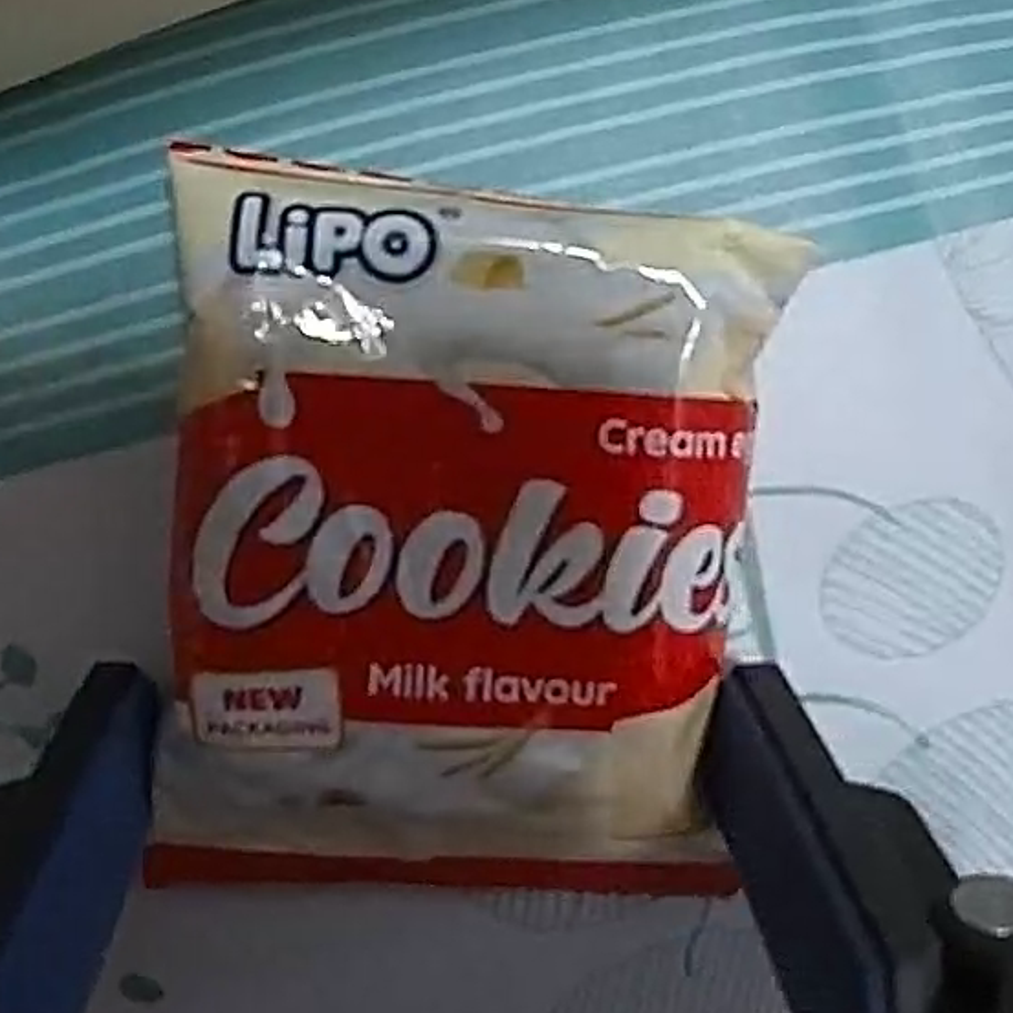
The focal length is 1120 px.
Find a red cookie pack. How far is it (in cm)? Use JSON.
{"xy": [466, 431], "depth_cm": 11.1}
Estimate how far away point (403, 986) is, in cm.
12.2
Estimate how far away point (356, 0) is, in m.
0.12
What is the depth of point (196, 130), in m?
0.12
